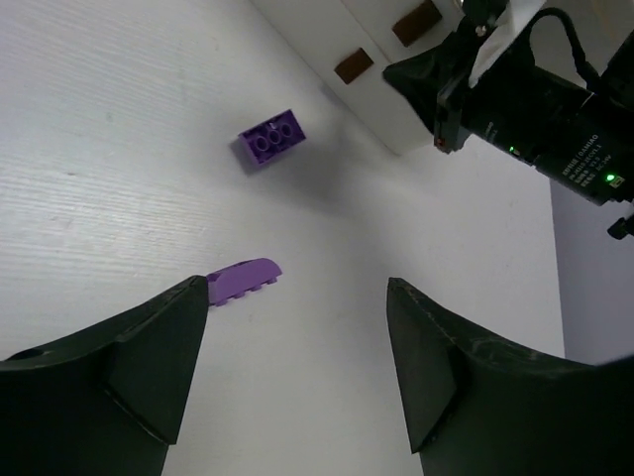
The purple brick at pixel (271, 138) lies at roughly 35.3 cm from the camera.
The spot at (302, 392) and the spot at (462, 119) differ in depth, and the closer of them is the spot at (462, 119).
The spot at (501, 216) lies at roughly 62.2 cm from the camera.
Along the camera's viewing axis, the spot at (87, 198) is 26.9 cm out.
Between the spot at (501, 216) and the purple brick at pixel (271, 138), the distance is 43.9 cm.
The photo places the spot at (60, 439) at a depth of 6.6 cm.
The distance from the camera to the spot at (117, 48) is 29.3 cm.
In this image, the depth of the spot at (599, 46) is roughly 28.8 cm.
